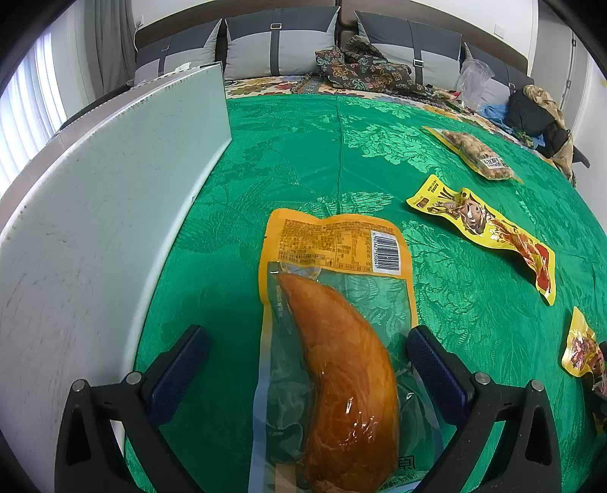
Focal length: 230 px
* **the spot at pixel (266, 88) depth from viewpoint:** 663mm
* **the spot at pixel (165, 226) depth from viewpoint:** 139mm
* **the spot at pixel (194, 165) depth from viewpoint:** 167mm
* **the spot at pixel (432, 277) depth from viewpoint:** 133mm
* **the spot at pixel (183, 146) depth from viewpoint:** 146mm
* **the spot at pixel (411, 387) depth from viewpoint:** 95mm
